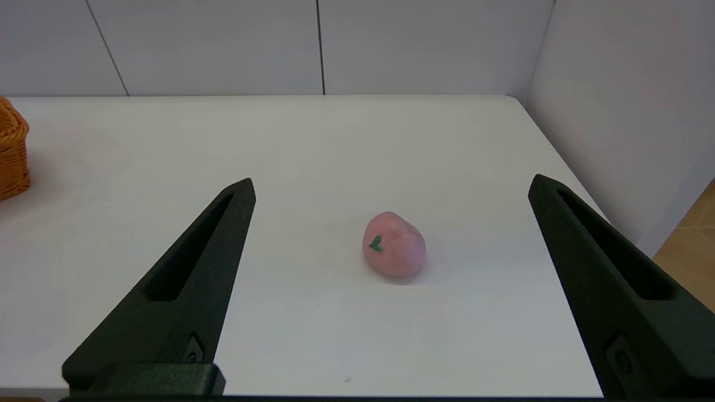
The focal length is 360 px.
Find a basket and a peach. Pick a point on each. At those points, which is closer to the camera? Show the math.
Basket: at (11, 147), depth ~ 44.5 cm
Peach: at (394, 243), depth ~ 33.3 cm
Comparison: 33.3 < 44.5
Answer: peach
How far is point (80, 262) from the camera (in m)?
0.38
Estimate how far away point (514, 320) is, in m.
0.32
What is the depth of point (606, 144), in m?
0.45
